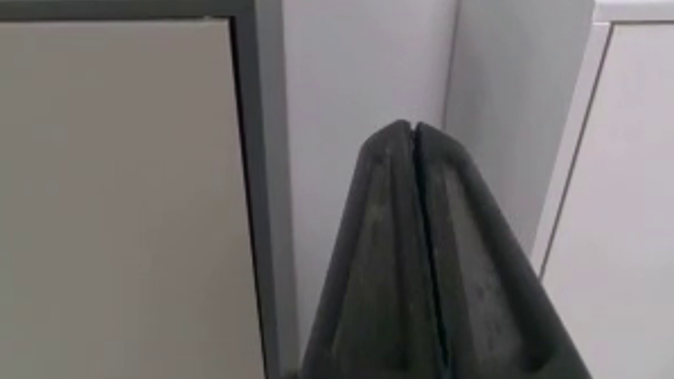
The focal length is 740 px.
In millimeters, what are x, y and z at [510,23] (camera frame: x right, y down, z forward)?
(124, -119, 528)

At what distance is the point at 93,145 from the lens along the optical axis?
1.382ft

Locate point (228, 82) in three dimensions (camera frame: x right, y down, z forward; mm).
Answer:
(-58, -57, 394)

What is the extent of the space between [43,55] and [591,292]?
0.390m

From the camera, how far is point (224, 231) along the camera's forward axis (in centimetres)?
47.0

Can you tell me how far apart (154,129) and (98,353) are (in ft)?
0.733

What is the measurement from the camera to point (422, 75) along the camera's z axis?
771mm

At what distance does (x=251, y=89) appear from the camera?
39.6cm

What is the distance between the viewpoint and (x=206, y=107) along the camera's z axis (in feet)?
1.325

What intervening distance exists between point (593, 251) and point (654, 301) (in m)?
0.084

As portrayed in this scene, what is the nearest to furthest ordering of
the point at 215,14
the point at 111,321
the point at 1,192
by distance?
1. the point at 215,14
2. the point at 1,192
3. the point at 111,321

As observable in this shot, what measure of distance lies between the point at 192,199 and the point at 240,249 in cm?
5.1

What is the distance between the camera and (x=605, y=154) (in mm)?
437

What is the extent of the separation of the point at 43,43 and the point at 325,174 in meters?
0.505

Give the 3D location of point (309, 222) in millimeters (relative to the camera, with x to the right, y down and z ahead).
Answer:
(-35, 40, 903)

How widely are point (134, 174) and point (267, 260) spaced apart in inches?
4.20

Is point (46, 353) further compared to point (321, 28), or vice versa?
point (321, 28)

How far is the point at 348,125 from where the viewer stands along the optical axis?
81.2cm

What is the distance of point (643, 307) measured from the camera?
0.543 m

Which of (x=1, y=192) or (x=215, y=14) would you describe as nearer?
(x=215, y=14)

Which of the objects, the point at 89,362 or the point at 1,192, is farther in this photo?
the point at 89,362

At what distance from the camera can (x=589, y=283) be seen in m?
0.520

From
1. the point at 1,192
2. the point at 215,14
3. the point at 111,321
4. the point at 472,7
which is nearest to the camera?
the point at 215,14
